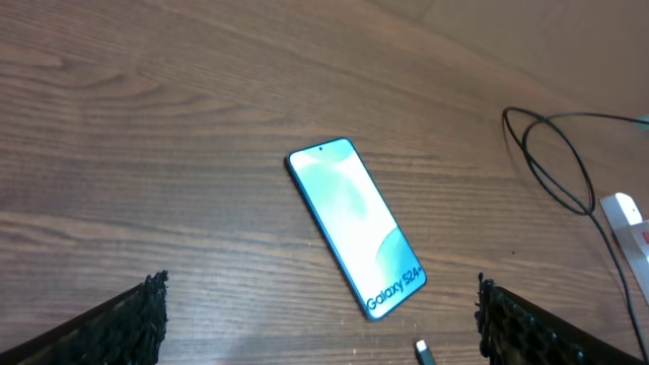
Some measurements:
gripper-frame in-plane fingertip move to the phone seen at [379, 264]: right 4.8 centimetres, then down 11.7 centimetres
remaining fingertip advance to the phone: 15.5 centimetres
